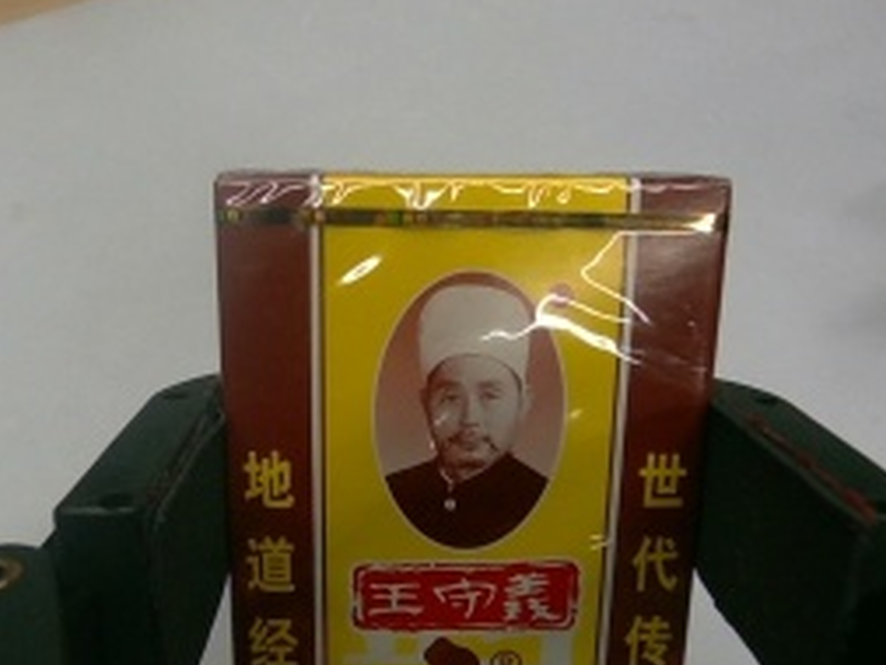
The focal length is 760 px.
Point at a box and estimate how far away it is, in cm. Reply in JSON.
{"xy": [467, 491], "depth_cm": 8.5}
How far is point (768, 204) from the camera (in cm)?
27.4
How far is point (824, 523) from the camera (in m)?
0.068
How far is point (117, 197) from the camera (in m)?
0.266
